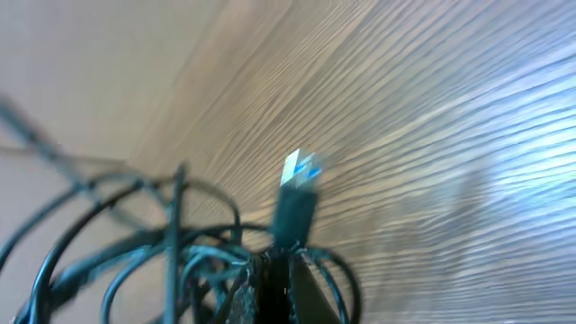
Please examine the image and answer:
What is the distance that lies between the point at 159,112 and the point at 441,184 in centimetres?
69.8

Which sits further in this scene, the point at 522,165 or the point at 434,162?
the point at 434,162

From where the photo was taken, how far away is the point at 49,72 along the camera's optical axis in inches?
23.07

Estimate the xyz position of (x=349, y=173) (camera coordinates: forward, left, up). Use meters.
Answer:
(0.269, -0.059, -0.012)

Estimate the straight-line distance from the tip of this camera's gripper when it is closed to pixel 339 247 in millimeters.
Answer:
188

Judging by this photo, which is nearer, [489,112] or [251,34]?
[489,112]

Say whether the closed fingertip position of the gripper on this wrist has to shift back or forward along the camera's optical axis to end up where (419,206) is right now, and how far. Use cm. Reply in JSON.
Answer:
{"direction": "forward", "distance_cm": 12.2}

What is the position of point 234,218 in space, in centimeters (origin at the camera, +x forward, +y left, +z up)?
(40.6, 7.1, -8.0)

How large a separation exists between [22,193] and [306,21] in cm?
95.9

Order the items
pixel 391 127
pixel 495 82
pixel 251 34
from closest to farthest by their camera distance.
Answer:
pixel 495 82 → pixel 391 127 → pixel 251 34

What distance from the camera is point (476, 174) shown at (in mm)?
190

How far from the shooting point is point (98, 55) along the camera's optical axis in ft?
1.869

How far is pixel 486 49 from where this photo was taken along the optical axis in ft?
0.630

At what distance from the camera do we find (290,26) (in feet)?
1.174

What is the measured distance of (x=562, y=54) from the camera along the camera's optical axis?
0.163 meters

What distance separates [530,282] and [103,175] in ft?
3.676

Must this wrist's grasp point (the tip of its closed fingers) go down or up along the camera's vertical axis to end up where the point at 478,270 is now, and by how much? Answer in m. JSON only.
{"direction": "down", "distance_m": 0.035}

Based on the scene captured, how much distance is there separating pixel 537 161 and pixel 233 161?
0.345 meters

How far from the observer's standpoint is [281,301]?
0.222ft

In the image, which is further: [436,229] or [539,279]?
[436,229]

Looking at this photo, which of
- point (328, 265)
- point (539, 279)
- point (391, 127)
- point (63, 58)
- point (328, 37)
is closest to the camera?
point (539, 279)

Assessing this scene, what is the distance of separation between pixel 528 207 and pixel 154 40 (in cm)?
61.5

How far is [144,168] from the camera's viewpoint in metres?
0.802

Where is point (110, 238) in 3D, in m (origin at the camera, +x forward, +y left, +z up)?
(0.931, 0.563, -0.251)

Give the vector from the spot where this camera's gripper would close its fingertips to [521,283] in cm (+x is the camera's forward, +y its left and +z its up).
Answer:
(7.3, -13.7, -3.6)

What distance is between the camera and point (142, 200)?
789 mm

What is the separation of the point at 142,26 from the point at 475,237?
0.592m
